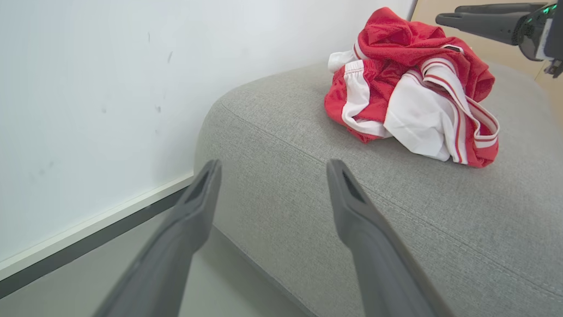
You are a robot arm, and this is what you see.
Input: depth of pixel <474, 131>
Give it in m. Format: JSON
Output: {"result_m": 0.296}
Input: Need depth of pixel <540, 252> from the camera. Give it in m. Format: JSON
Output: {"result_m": 0.238}
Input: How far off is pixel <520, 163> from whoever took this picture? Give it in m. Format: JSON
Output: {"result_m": 0.321}
